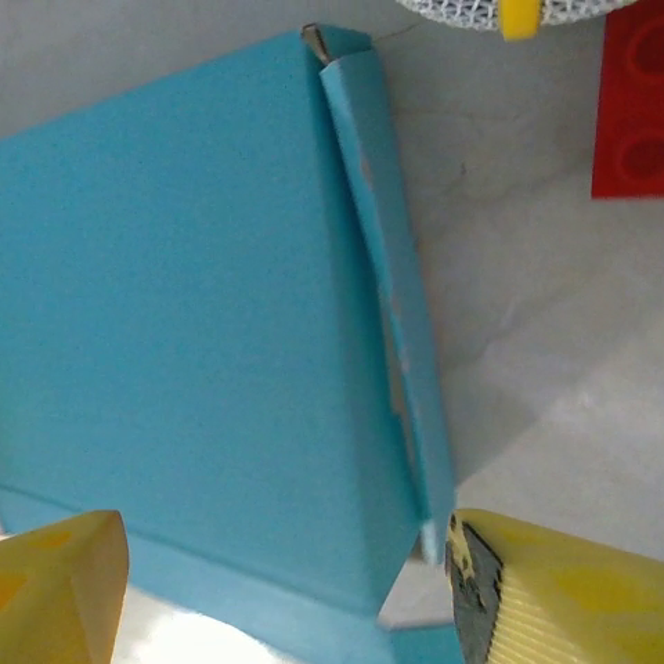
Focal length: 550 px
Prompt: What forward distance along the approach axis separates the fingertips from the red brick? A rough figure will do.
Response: 3 cm

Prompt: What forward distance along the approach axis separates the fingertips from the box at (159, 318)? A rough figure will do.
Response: 7 cm

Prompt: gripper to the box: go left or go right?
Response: left

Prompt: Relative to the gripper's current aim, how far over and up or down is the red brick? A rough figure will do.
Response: 6 cm right, 7 cm up

